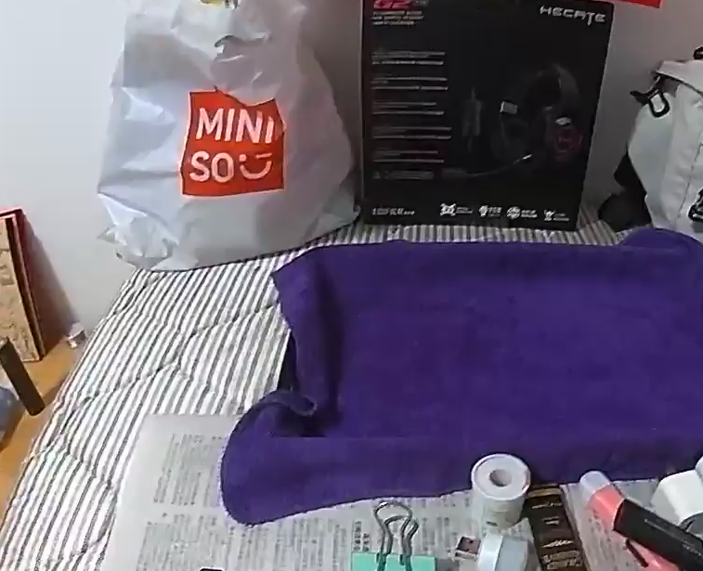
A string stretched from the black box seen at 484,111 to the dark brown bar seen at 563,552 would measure 373 mm.
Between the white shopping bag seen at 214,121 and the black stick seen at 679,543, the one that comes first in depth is the black stick.
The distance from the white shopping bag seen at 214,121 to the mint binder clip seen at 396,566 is 352 mm.
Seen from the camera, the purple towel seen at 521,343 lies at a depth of 392 mm.
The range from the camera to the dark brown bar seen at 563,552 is 247 mm.
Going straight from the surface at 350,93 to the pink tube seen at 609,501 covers 420 mm.
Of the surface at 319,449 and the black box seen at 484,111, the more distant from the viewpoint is the black box seen at 484,111.
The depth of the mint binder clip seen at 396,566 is 247 mm.
